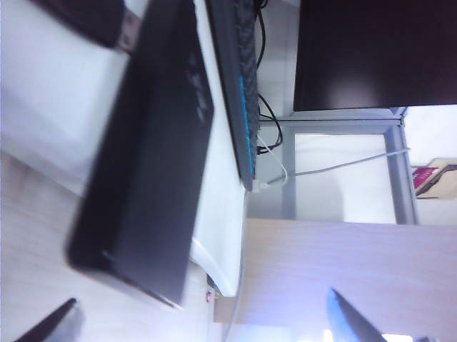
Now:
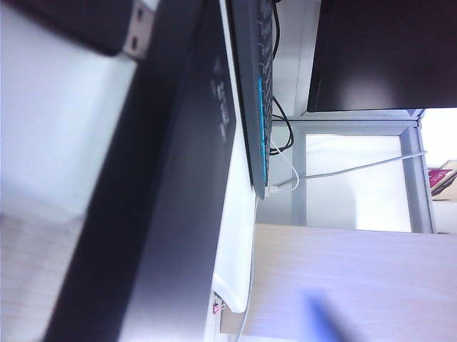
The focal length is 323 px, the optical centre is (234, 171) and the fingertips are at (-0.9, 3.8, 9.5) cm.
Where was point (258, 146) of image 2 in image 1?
[243, 139]
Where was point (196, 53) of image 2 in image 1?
[173, 46]
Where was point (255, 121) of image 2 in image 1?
[239, 115]
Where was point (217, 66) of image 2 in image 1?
[192, 59]
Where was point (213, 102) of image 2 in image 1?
[189, 89]
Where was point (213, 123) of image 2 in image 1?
[190, 107]
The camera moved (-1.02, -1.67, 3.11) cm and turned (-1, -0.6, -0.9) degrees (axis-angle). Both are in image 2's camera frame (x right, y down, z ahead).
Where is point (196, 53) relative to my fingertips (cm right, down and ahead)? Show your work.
Same point in image 1: (173, 46)
Lens distortion: small, but the shift is too small to rely on once the turn is undone
Depth ≈ 8.9 cm
Right of the camera = (x − centre x) × depth ÷ focal length = (196 − 234) × 8.9 ÷ 323 = -1.0 cm
Down from the camera = (y − centre y) × depth ÷ focal length = (53 − 171) × 8.9 ÷ 323 = -3.3 cm
From the fingertips = (right, down, depth) − fingertips = (-1.0, -3.3, 8.9) − (-0.9, 3.8, 9.5) = (-0.1, -7.1, -0.6) cm
Would the fingertips close on that exact spot? no
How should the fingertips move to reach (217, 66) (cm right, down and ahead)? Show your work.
Same point in image 1: (192, 59)
Lens distortion: small
Corrected for the turn = (192, 59) rotated by (1, 0.6, 0.9) degrees = (197, 52)
Disparity in x = 197 − 217 = -20 px
Pixels from centre = 197 − 234 = -37 px
Depth = (focal length × move right − pixels from centre × move ahead) ÷ disparity = (323 × (-1.02) − (-37) × 3.11) ÷ (-20) = (-329.46 − (-115.07)) ÷ (-20) = -214.39 ÷ (-20) = 10.7 cm
Right of the camera = (x − centre x) × depth ÷ focal length = (217 − 234) × 10.7 ÷ 323 = -0.6 cm
Down from the camera = (y − centre y) × depth ÷ focal length = (66 − 171) × 10.7 ÷ 323 = -3.5 cm
From the fingertips = (right, down, depth) − fingertips = (-0.6, -3.5, 10.7) − (-0.9, 3.8, 9.5) = (0.3, -7.3, 1.2) cm
Would the fingertips close on that exact spot? no
